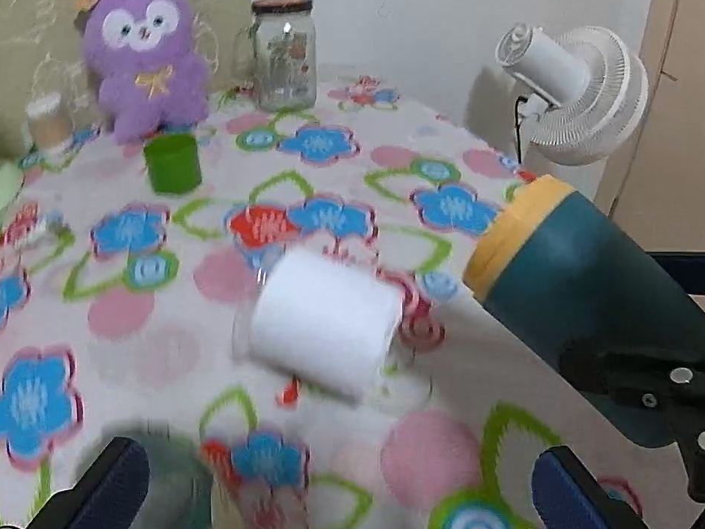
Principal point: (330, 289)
- Hey, could you tell me where the purple plush toy sits relative to the gripper camera? Give me x, y, z in cm, with the axes defined as x right, y down, z forward.
= (-22.6, -30.8, 42.5)
